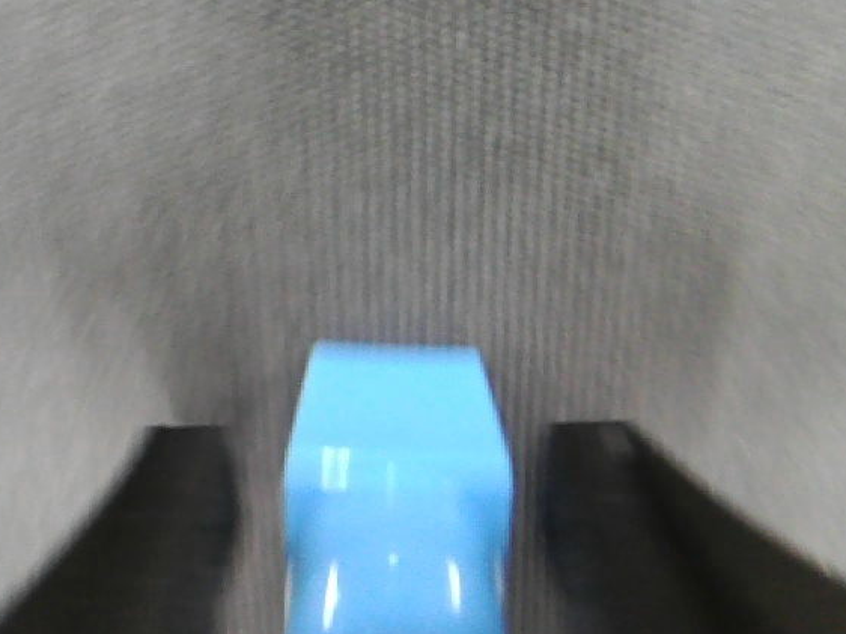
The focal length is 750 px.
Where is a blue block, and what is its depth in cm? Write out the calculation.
Location: (398, 460)
Opposite edges: (286, 502), (511, 502)
Apparent size = 511 - 286 = 225 px
Actual size ≈ 3.0 cm
Distance from the camera = focal length * actual size / apparent size = 750 * 3.0 / 225 = 10.0 cm
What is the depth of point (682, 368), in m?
0.137
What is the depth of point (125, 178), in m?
0.127
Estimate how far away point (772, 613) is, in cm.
6.9
